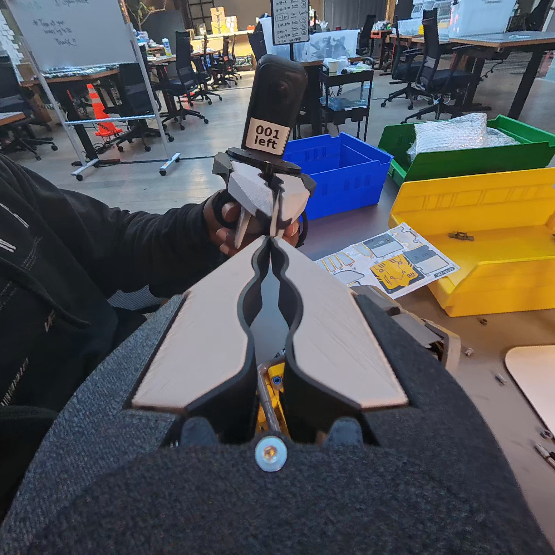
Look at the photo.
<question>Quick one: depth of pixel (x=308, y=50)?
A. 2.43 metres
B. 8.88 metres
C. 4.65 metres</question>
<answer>A. 2.43 metres</answer>
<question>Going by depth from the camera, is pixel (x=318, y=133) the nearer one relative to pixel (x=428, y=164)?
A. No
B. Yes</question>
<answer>A. No</answer>
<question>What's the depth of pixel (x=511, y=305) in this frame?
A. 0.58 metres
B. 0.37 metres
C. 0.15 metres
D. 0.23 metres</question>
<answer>B. 0.37 metres</answer>
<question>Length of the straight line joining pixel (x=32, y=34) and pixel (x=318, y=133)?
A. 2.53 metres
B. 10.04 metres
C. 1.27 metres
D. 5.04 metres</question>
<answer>A. 2.53 metres</answer>
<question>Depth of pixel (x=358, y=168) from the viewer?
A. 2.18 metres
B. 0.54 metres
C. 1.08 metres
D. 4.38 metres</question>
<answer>B. 0.54 metres</answer>
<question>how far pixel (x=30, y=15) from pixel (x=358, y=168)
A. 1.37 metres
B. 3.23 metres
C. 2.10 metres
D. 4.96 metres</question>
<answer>B. 3.23 metres</answer>
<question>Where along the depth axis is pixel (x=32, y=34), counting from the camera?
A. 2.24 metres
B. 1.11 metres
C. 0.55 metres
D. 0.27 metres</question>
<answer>A. 2.24 metres</answer>
